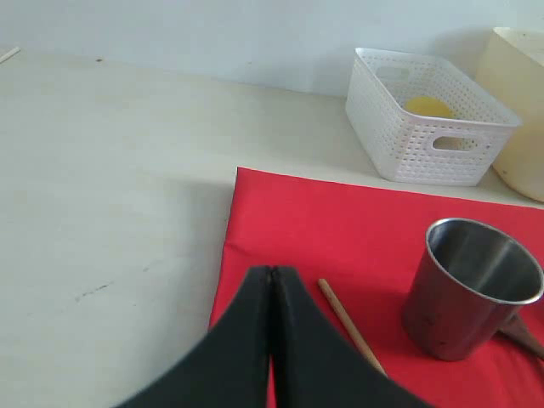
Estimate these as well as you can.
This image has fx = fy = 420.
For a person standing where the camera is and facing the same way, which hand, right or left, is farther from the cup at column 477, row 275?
left
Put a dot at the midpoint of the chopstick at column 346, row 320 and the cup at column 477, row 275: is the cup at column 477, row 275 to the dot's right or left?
right
